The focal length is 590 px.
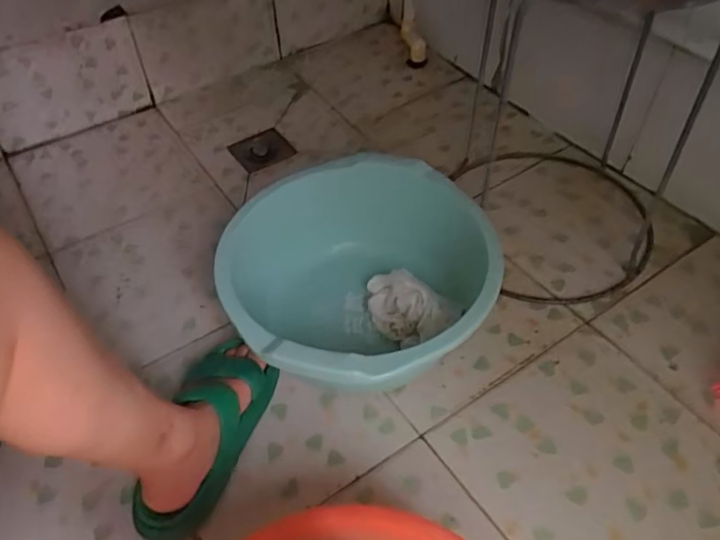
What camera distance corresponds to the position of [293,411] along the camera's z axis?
0.762 meters

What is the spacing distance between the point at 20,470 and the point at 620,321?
81.7cm

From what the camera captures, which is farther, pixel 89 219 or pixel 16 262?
pixel 89 219

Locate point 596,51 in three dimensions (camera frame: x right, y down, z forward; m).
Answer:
(0.536, -0.496, 1.337)

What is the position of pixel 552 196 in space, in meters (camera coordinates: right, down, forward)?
(0.336, -0.128, 1.026)

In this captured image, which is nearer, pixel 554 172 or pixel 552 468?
pixel 552 468

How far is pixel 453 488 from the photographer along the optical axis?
0.696 metres

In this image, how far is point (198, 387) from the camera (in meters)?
0.709

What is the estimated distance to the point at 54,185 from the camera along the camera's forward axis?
3.640 feet

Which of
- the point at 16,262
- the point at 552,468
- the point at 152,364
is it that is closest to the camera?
the point at 16,262

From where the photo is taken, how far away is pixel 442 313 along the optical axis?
0.777 m

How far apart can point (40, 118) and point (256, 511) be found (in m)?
0.886

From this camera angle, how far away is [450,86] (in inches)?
51.09

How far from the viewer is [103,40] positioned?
1.097 meters

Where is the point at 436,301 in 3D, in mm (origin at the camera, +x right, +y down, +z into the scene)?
(102, 42, 787)

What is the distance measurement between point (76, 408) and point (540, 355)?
1.923 ft

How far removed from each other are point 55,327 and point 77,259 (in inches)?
22.97

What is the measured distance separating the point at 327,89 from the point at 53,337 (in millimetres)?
957

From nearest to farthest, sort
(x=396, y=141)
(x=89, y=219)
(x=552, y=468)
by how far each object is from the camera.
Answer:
1. (x=552, y=468)
2. (x=89, y=219)
3. (x=396, y=141)

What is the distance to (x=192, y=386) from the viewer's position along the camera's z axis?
2.340ft

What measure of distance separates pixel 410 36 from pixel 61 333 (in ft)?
3.612

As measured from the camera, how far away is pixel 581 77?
1.401 metres

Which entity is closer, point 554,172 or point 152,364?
point 152,364
